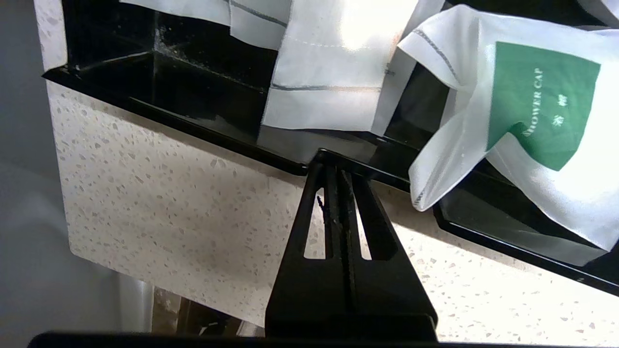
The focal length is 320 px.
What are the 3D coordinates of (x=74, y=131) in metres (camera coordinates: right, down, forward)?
(-0.128, -0.026, 0.176)

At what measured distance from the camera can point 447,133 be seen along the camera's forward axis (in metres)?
0.09

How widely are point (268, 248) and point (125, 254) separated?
0.11m

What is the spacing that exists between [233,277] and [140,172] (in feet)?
0.29

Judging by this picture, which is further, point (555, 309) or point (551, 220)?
point (555, 309)

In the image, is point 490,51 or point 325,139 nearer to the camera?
point 490,51

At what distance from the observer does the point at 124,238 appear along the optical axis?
213mm

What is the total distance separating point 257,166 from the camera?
0.540 feet

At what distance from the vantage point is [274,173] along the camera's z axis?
0.540 ft

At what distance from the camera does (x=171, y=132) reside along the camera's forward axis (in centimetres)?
16.5

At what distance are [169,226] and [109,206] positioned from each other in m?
0.04

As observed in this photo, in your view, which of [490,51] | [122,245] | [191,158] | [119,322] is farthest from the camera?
[119,322]

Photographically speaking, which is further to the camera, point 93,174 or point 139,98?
point 93,174

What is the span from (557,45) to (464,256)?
0.386ft

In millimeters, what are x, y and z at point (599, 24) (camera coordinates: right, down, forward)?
(85, -45, 94)

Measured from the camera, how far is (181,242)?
0.20 meters

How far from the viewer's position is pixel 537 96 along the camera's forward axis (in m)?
0.08

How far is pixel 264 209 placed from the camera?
0.582 feet

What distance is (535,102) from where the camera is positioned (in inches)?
2.99

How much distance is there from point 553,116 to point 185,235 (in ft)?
0.62

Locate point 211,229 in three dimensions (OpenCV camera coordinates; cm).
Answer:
(-5.9, 3.1, 19.4)

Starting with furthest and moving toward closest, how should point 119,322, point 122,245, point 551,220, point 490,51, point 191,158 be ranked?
point 119,322 → point 122,245 → point 191,158 → point 551,220 → point 490,51

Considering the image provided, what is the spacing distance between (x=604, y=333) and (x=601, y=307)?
0.02 metres
